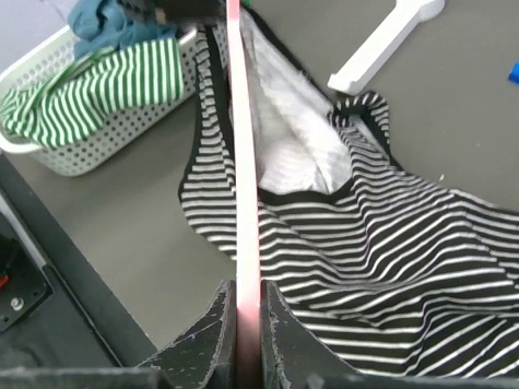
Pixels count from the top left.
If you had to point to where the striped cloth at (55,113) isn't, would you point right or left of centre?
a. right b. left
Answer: a.
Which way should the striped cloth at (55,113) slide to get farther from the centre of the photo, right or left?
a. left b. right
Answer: a.
